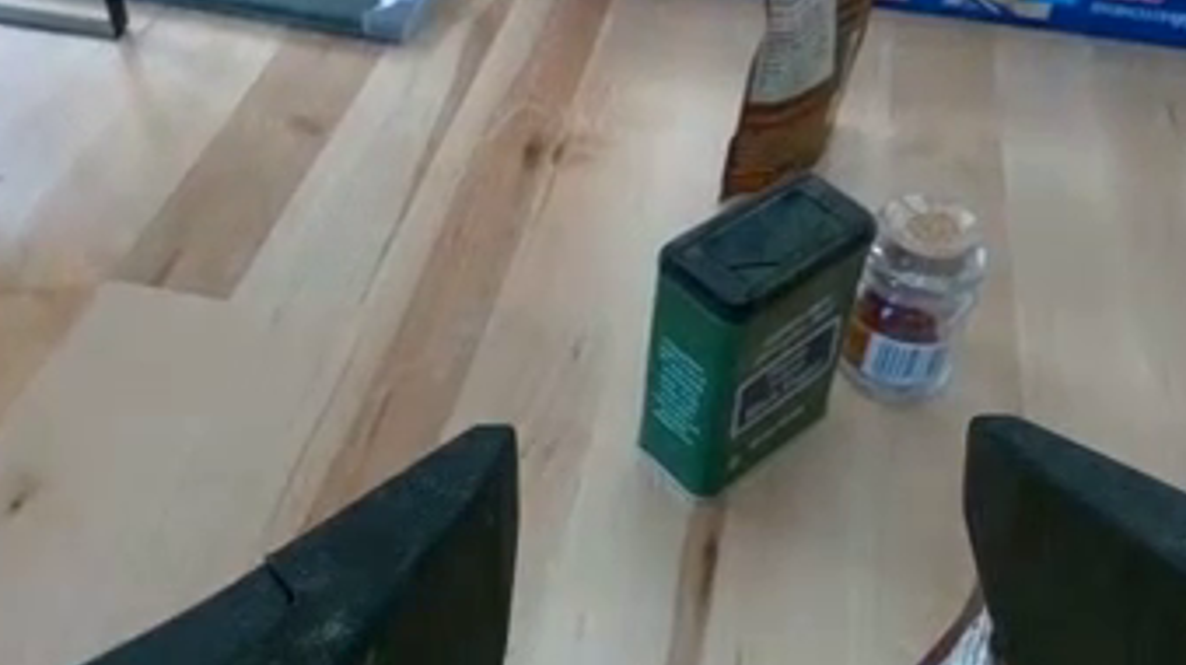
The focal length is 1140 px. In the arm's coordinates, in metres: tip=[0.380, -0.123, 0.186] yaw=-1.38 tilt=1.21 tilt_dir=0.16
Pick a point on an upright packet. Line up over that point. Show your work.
Upright packet: at (802, 5)
Spot straight below the gripper: below the image
Error right in the image ≈ 0.056 m
Error up in the image ≈ 0.281 m
Image right, in the arm's axes = (cos(yaw), sin(yaw)) = (cos(-1.38), sin(-1.38)) = (0.190, -0.982)
Image up, in the arm's axes = (-sin(yaw), cos(yaw)) = (0.982, 0.190)
Move = error right × image right + error up × image up = 0.056 × (0.190, -0.982) + 0.281 × (0.982, 0.190) = (0.287, -0.002) m
Goal = tip + move = (0.380, -0.123) + (0.287, -0.002) = (0.667, -0.125) m
Length of the move = √(0.287² + (-0.002)²) = 0.287 m
Lined up before moving (within 0.02 m)? 0.287 ≥ 0.02, so no
